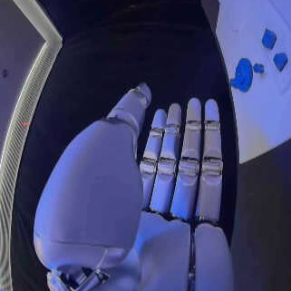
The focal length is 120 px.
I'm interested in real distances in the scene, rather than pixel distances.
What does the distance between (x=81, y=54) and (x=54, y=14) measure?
0.97 m

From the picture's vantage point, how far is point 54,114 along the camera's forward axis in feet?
2.82

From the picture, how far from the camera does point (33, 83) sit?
958 mm

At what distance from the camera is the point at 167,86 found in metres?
0.65

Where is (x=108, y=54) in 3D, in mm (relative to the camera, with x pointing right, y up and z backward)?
(-281, 584, -845)

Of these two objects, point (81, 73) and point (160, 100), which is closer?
point (160, 100)

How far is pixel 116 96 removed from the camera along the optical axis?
72.5 centimetres

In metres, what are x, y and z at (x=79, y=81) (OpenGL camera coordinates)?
(-0.538, 0.425, -0.862)

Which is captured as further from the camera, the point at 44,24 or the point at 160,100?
the point at 44,24

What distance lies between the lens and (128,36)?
32.82 inches

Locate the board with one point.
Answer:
[268,111]

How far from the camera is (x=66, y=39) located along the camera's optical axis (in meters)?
1.22

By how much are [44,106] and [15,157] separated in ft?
1.83

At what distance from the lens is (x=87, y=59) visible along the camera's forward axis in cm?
91.4

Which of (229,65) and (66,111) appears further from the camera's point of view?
(66,111)

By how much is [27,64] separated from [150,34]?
4.726 feet

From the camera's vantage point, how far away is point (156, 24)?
0.80 meters

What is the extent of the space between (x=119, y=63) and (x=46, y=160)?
839mm
